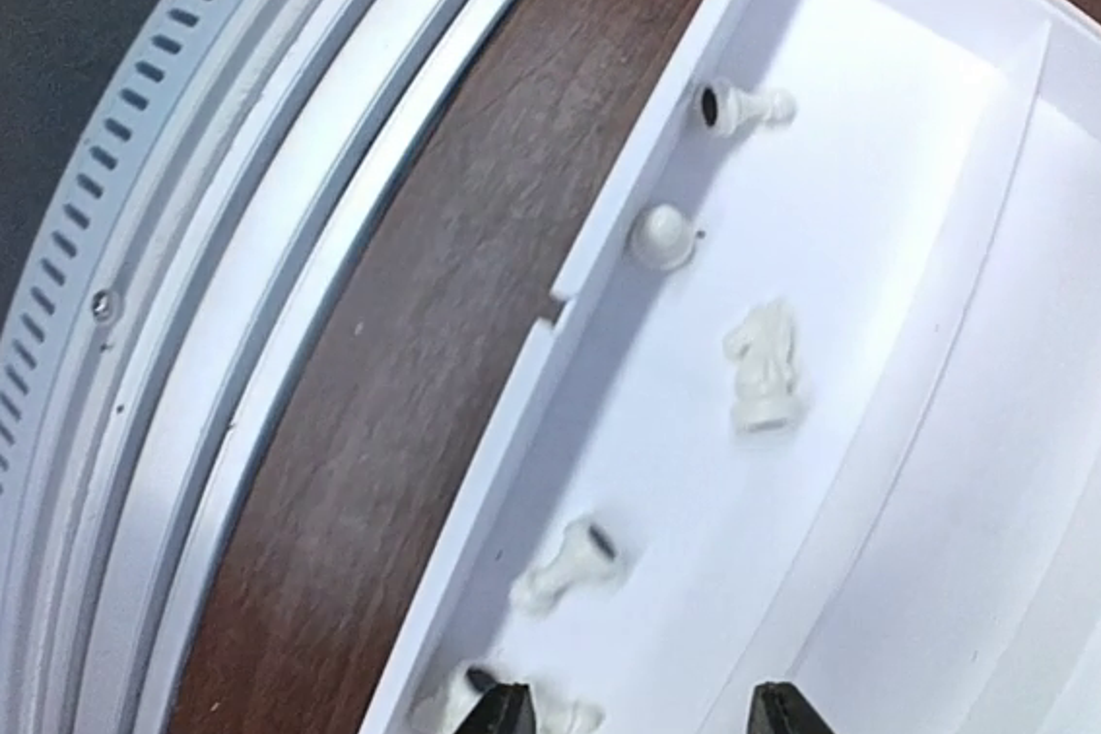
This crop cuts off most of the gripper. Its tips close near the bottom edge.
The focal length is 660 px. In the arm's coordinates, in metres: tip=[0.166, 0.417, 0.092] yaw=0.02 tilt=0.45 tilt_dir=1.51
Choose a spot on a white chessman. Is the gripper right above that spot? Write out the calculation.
White chessman: pixel (766, 400)
Spot straight below the gripper: (631, 585)
Offset right in the image ≈ 0.035 m
Offset up in the image ≈ 0.048 m
Image right, in the arm's axes = (cos(yaw), sin(yaw)) = (cos(0.02), sin(0.02)) = (1.000, 0.020)
Image up, in the arm's axes = (-sin(yaw), cos(yaw)) = (-0.020, 1.000)
Move = offset right · image right + offset up · image up = 0.035 · (1.000, 0.020) + 0.048 · (-0.020, 1.000) = (0.034, 0.049) m
Goal = tip + move = (0.166, 0.417) + (0.034, 0.049) = (0.200, 0.466) m
Distance to move = √(0.034² + 0.049²) = 0.060 m
Lined up (within 0.02 m)? 0.060 ≥ 0.02, so no
